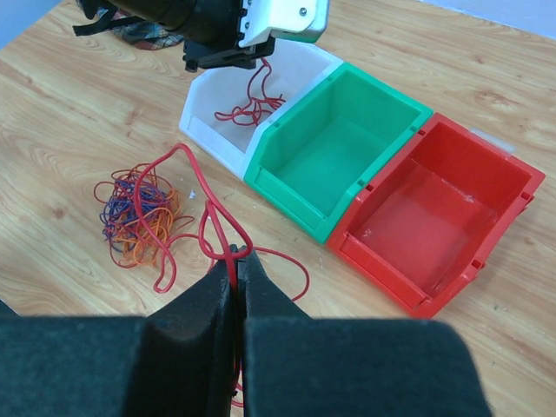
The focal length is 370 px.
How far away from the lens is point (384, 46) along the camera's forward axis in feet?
1.871

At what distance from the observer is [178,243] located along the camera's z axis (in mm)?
434

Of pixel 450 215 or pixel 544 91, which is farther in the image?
pixel 544 91

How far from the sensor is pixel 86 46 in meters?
0.608

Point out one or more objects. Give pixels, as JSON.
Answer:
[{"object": "red cable", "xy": [214, 209]}]

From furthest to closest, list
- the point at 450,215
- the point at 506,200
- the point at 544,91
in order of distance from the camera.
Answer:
the point at 544,91
the point at 450,215
the point at 506,200

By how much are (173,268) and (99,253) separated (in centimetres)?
9.6

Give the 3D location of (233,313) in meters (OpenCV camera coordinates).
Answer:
(-0.010, 0.023, 0.081)

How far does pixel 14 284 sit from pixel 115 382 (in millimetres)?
496

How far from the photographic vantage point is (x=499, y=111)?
0.503 meters

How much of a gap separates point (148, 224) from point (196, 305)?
343 mm

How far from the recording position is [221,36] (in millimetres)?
324

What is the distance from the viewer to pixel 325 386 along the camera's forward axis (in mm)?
30

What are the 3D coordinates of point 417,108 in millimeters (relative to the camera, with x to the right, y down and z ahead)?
(150, -108, 410)

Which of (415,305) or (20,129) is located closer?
(415,305)

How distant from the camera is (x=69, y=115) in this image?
1.764ft

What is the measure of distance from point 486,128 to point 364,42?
0.221m

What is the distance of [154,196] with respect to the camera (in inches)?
16.22
